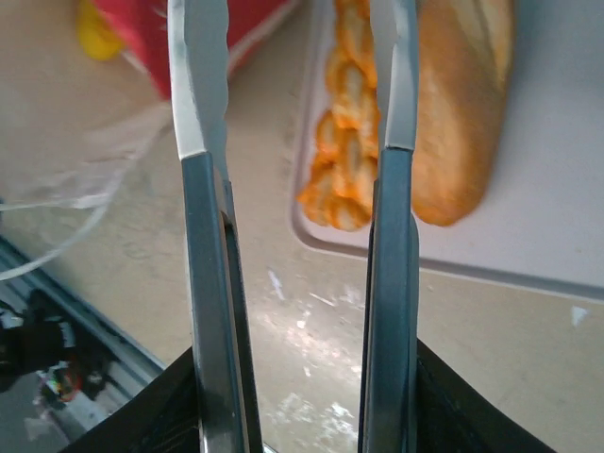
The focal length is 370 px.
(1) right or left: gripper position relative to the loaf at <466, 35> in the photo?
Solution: left
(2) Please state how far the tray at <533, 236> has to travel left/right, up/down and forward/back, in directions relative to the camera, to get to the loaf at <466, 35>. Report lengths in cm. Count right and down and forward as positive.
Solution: -5.6, -13.4, -1.8
